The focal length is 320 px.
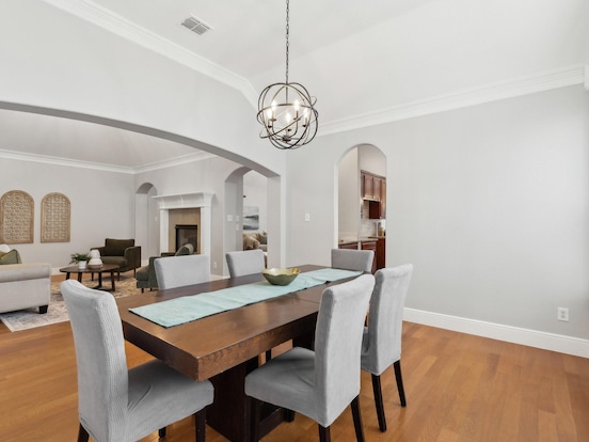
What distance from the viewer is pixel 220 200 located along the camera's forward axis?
6.30 meters

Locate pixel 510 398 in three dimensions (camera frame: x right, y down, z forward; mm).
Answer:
(1485, 1224, 2260)

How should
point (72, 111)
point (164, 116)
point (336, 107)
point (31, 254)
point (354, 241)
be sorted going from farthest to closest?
point (31, 254)
point (354, 241)
point (336, 107)
point (164, 116)
point (72, 111)

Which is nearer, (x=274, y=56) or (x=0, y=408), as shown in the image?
(x=0, y=408)

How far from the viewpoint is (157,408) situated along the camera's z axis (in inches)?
52.1

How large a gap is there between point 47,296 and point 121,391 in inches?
147

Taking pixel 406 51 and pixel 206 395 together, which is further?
pixel 406 51

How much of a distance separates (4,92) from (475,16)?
394cm

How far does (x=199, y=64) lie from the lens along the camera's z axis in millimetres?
3631

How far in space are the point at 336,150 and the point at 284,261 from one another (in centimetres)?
186

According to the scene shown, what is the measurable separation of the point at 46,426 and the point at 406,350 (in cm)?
280

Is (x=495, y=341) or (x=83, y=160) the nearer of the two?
(x=495, y=341)

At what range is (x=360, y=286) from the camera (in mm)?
1500

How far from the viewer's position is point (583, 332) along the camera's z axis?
9.82 ft

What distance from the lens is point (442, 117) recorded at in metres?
3.69

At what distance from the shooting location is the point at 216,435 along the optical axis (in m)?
1.84

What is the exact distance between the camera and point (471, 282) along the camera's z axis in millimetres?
3522

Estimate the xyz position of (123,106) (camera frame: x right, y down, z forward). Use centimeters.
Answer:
(-165, -110, 298)

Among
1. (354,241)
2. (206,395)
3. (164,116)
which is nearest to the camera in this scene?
(206,395)

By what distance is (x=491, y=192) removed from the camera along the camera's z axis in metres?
3.41

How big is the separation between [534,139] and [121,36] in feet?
13.5

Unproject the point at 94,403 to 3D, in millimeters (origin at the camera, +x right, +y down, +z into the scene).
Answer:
(-811, 737, 1264)

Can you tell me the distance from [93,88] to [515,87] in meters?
4.07
